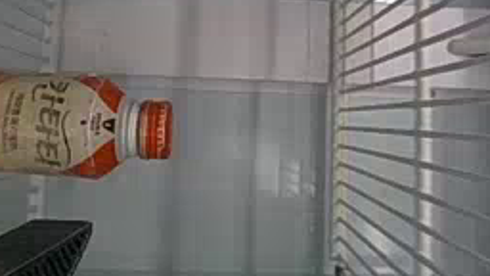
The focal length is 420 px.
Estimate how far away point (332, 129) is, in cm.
40.1
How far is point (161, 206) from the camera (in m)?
0.41
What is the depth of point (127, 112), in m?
0.25
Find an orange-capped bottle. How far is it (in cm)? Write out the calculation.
Pixel: (48, 125)
Opposite edges: (55, 174), (58, 74)
Span in pixels = sqrt((58 - 55)^2 + (174 - 74)^2) = 100 px
Actual span ≈ 5.9 cm
Distance = focal length * actual span / span in pixels = 420 * 5.9 / 100 = 24.8 cm
